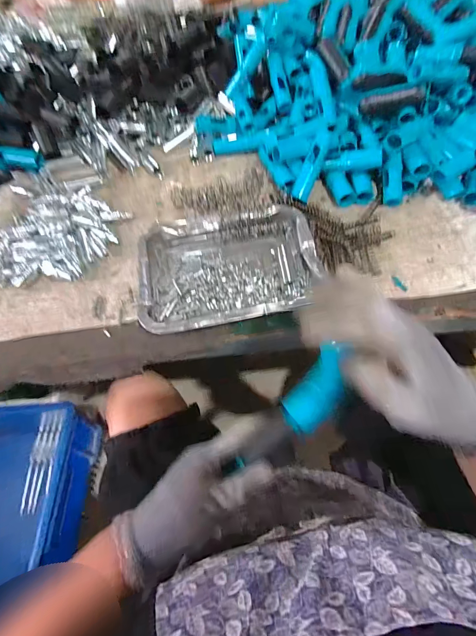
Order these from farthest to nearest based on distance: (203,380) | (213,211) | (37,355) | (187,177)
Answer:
(203,380), (187,177), (213,211), (37,355)

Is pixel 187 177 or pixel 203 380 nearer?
pixel 187 177

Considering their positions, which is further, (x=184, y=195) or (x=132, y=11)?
(x=132, y=11)

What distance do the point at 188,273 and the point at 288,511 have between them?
0.324 m

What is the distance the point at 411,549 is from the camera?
10.37 inches

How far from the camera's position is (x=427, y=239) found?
0.515 m

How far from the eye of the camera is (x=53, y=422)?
69.9 centimetres

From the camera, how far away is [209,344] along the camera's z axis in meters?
0.456

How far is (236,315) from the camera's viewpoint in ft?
1.450

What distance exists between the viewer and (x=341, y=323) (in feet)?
0.844

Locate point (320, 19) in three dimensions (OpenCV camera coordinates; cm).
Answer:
(16.6, -59.8, 61.8)

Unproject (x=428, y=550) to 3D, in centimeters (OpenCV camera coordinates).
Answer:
(13.8, 16.5, 26.5)

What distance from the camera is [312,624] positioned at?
225mm

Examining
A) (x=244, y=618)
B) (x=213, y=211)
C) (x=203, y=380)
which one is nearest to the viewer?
(x=244, y=618)

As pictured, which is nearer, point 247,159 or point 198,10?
point 247,159

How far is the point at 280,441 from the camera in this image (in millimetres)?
368

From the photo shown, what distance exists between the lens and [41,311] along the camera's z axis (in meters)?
0.475

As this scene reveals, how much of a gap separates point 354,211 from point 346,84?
0.243 meters

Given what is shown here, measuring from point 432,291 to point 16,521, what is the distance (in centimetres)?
77.2

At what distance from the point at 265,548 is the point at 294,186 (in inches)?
18.95

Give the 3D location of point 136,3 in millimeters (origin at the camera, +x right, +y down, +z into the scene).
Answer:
(-302, -936, 910)

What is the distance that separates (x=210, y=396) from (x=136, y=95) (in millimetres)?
714

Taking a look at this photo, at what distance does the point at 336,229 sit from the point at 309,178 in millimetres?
107
